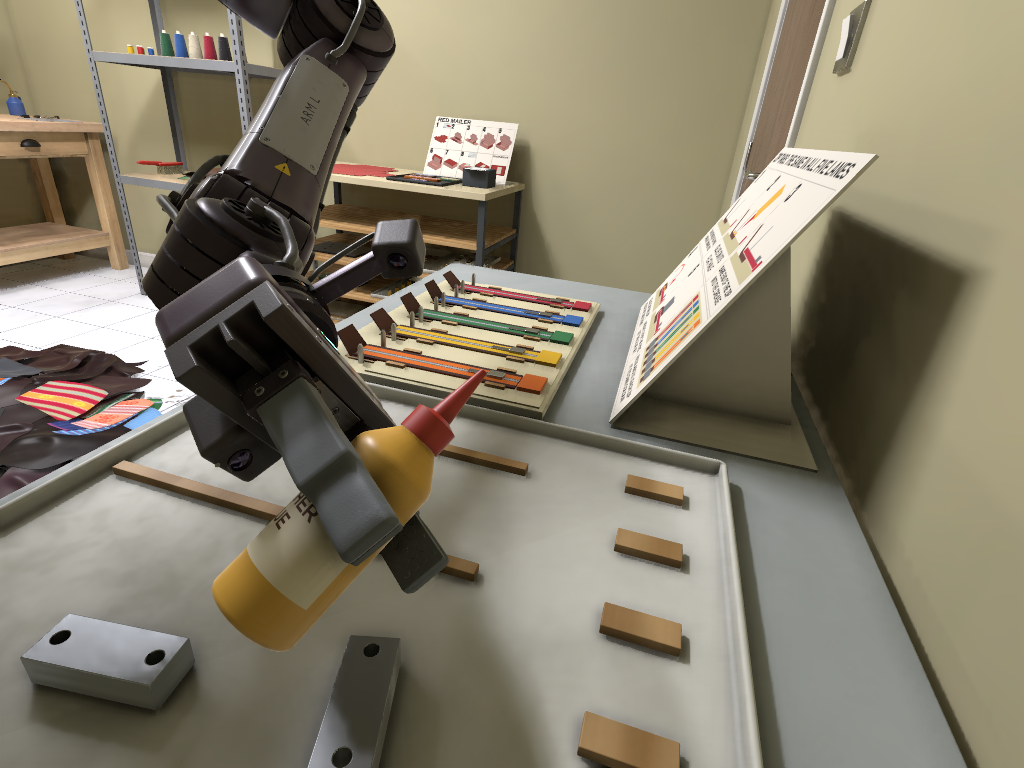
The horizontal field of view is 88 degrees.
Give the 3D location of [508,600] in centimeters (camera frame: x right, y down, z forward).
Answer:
(-0.2, 13.1, 32.2)

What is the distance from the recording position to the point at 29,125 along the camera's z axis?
2.84 meters

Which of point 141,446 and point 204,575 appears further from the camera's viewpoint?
point 141,446

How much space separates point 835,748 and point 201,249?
408mm

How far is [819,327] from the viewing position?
0.70 metres

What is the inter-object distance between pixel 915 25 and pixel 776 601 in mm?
642

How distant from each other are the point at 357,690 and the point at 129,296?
11.908 ft

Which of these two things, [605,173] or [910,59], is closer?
[910,59]

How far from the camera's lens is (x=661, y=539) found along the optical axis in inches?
14.66

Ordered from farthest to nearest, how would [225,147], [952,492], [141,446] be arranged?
[225,147] > [141,446] > [952,492]

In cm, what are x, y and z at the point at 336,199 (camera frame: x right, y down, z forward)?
(-97.5, -102.5, 296.2)

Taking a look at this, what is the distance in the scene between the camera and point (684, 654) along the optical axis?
0.30m

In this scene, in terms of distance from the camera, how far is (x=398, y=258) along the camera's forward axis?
29.0 centimetres

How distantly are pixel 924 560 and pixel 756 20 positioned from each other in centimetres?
252.2

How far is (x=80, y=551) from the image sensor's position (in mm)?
329

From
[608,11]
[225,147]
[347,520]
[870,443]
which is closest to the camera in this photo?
[347,520]

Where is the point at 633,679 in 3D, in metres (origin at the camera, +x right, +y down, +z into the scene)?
(0.064, 0.156, 0.282)

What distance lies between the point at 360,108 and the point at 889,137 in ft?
9.07

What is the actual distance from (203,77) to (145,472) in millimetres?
3449

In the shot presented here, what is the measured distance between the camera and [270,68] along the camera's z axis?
8.442 feet

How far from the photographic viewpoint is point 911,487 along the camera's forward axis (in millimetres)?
401

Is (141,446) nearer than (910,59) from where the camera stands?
Yes

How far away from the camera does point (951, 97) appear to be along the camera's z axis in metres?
0.47
